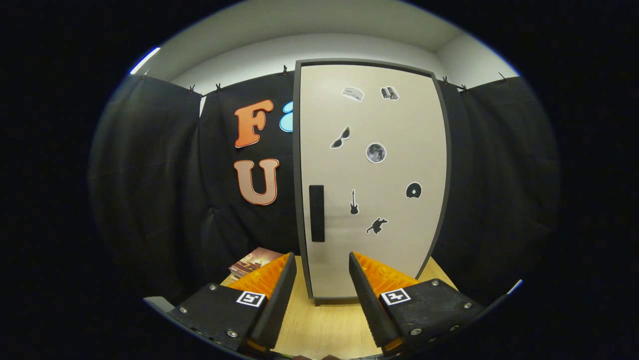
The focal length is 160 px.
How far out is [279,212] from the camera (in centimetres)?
90.0

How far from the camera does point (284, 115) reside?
0.796m

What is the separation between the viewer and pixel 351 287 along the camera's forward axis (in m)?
0.417

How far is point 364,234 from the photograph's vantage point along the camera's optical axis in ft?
1.171

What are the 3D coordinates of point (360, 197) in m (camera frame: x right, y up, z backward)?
(0.075, -0.026, -0.338)

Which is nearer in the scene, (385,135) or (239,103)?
(385,135)

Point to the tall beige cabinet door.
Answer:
(371, 175)

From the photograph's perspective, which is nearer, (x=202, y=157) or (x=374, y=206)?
(x=374, y=206)

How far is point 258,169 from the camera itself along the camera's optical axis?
0.851m

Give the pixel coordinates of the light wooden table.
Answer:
[324, 325]

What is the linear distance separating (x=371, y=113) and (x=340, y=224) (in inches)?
11.24

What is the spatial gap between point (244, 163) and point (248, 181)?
0.121 m

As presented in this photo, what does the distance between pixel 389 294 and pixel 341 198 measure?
27.9 centimetres

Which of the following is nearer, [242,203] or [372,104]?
[372,104]

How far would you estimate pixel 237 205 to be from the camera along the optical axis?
906mm

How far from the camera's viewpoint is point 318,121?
1.028ft

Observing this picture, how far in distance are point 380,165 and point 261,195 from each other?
73.8 centimetres

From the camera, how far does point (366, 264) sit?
0.391 feet

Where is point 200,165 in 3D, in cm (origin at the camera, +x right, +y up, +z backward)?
(-81.1, 15.6, -84.1)
